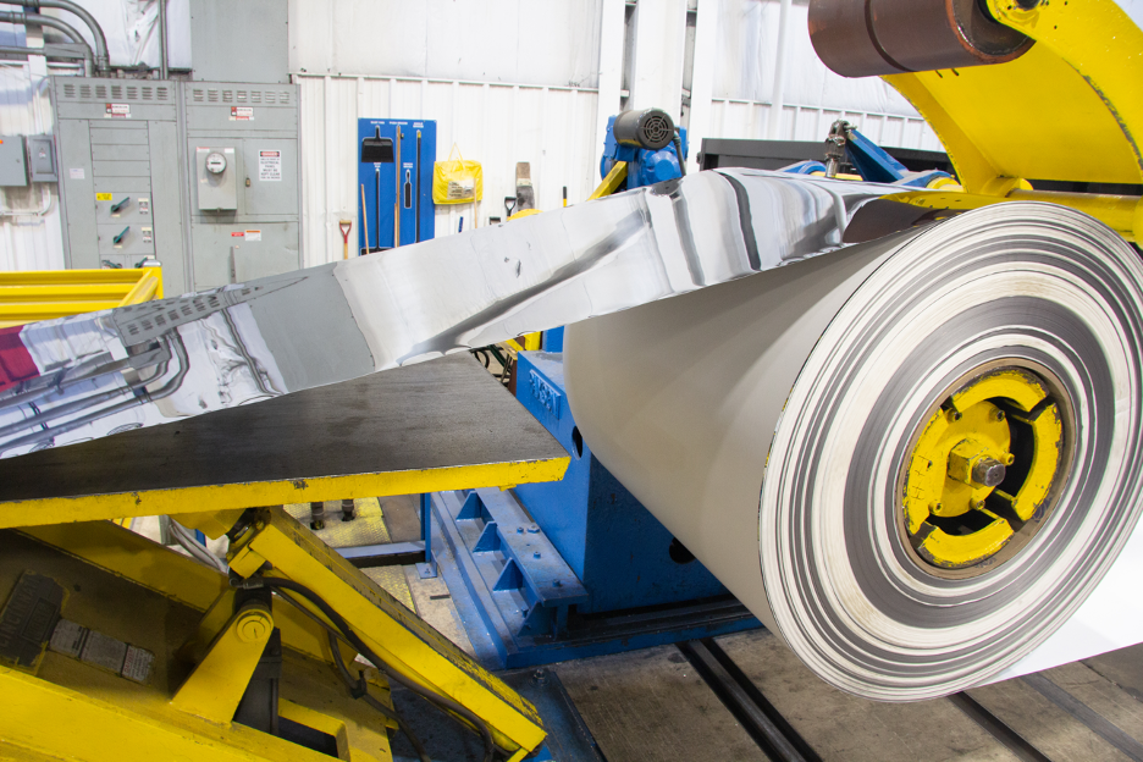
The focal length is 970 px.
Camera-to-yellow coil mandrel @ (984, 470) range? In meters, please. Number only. 2.33
